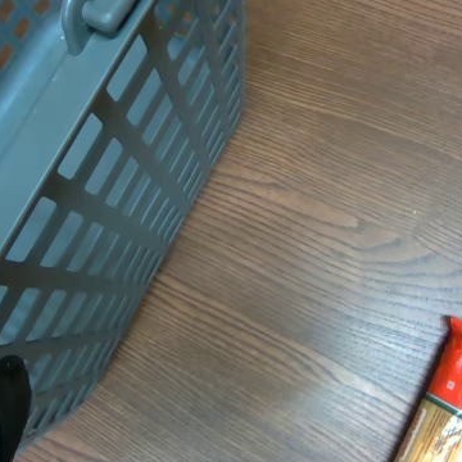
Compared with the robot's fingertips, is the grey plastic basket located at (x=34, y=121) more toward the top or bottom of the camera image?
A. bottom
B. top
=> B
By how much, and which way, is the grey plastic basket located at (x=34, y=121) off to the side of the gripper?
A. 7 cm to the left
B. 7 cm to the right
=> A
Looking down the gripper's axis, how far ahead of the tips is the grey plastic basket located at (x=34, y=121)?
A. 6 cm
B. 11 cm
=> A
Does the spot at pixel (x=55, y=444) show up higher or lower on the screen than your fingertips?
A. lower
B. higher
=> A
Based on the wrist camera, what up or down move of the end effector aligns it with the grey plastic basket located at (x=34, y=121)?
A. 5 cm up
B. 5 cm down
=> A
